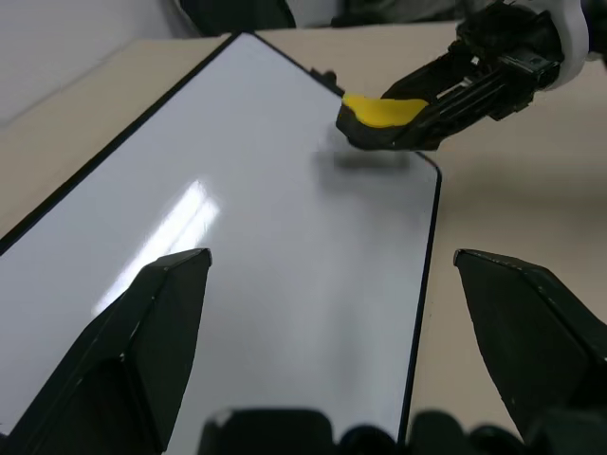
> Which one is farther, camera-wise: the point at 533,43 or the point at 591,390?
the point at 533,43
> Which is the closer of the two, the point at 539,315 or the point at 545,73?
the point at 539,315
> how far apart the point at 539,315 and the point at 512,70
~195 millimetres
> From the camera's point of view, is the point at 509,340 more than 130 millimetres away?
no
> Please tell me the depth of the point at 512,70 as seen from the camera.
~213 millimetres
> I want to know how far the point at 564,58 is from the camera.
~215 millimetres
